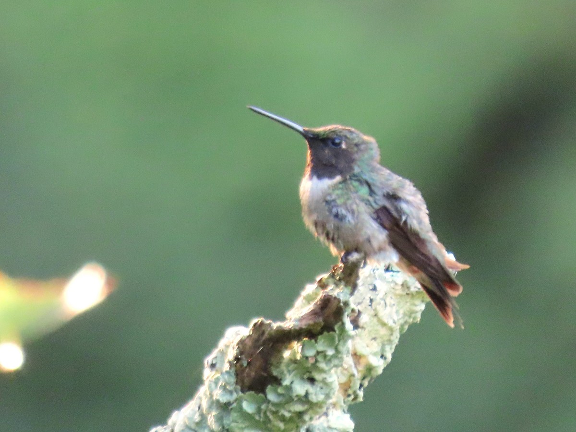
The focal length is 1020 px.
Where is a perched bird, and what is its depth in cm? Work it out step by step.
Position in the image: (371, 210)
Edge pixels: (253, 106), (455, 307)
Size in the image = sqrt((455 - 253)^2 + (307 - 106)^2) = 285 px
Actual size ≈ 7.1 cm
Depth = focal length * actual size / size in the image = 1020 * 7.1 / 285 = 25.4 cm
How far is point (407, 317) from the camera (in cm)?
23.4
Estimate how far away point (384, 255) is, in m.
0.250
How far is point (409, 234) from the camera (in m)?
0.254
